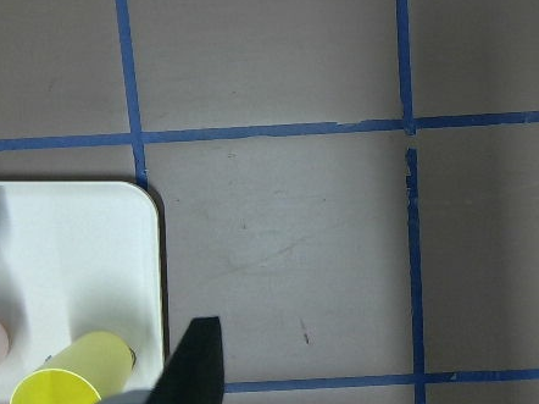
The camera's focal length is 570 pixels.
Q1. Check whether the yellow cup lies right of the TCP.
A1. nope

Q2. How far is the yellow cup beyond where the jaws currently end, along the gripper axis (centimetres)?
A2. around 27 cm

